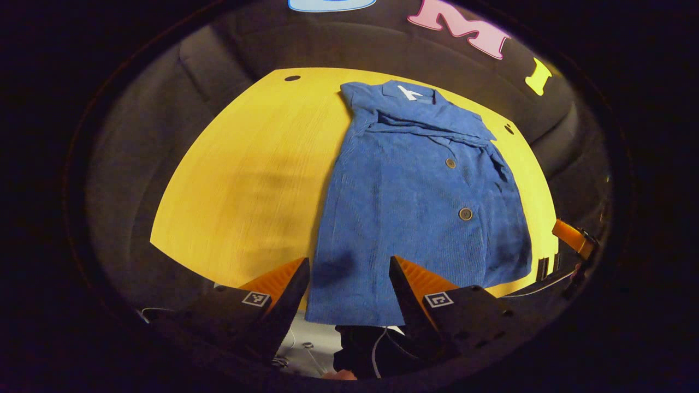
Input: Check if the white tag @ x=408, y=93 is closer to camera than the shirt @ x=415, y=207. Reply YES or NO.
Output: NO
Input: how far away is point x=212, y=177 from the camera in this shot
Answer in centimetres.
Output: The distance from the camera to point x=212, y=177 is 25.7 cm.
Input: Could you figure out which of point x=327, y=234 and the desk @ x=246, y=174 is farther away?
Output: In terms of distance to the camera, between point x=327, y=234 and the desk @ x=246, y=174 the larger belongs to the desk @ x=246, y=174.
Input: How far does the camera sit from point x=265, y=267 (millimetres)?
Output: The range from the camera to point x=265, y=267 is 200 mm.
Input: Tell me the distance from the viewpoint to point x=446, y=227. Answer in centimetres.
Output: The distance between the lens and point x=446, y=227 is 21.3 cm.
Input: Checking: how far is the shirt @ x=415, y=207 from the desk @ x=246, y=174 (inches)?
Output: Going straight from the shirt @ x=415, y=207 to the desk @ x=246, y=174 covers 11.0 in.
